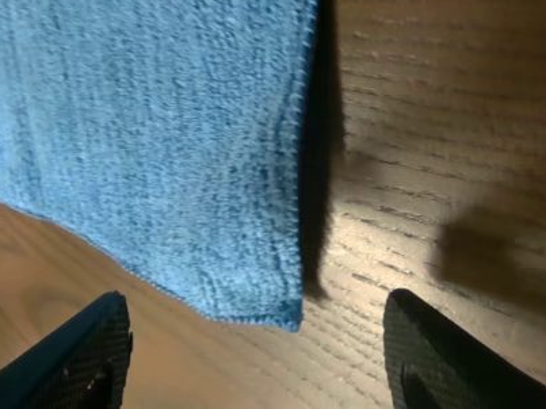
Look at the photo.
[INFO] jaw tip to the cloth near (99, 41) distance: 4in
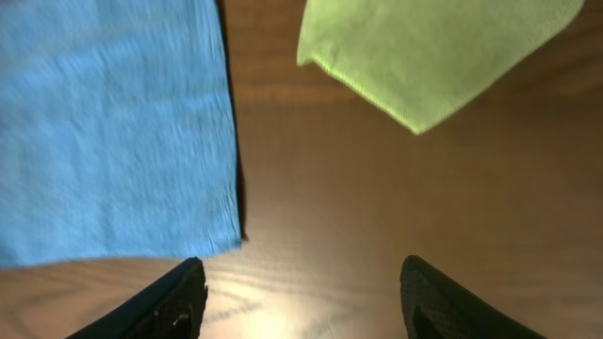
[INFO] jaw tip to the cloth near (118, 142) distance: 11in
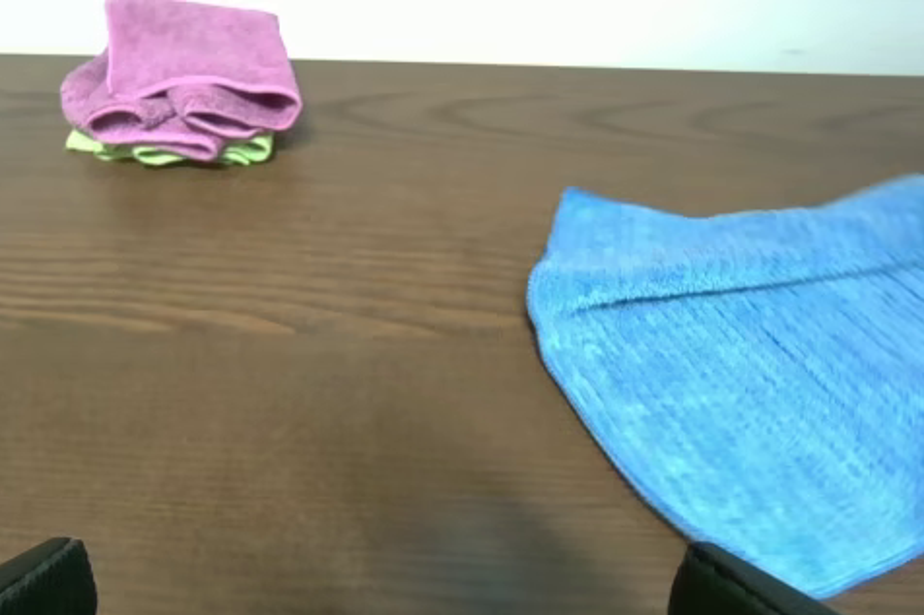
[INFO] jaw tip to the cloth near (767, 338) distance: 12in
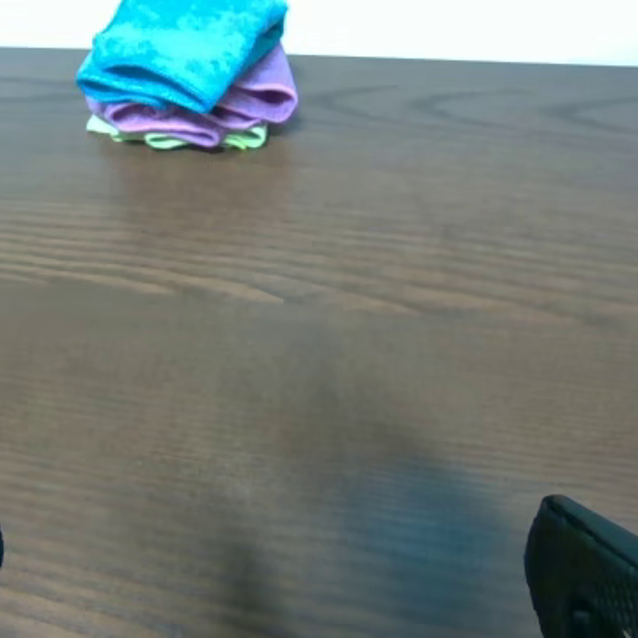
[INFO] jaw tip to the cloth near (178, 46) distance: 15in
